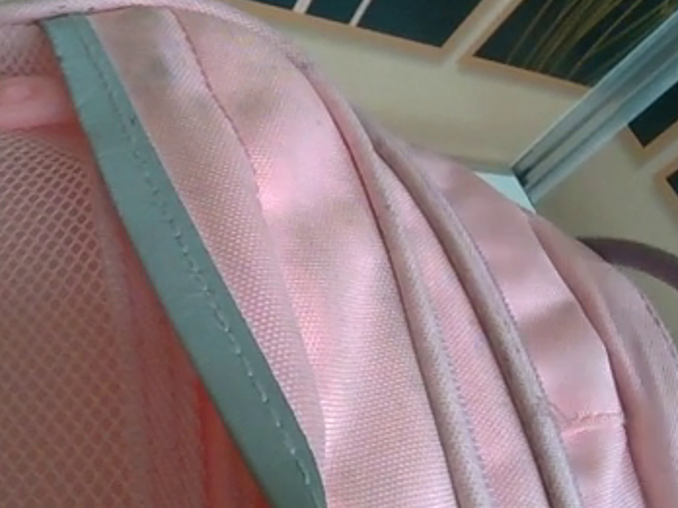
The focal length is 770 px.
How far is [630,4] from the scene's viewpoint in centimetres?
76.1

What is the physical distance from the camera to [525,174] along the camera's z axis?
0.948 metres

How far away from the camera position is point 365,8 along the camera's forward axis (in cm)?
61.6

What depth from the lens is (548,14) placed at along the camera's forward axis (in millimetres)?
723

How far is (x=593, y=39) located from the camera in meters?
0.789

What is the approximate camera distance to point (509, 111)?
840 mm

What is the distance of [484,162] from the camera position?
90.4 centimetres

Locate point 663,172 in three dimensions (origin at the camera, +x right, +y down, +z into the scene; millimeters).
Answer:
(348, -87, 850)

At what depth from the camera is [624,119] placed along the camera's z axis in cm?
87.8

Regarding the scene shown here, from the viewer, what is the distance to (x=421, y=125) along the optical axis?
79.0 cm
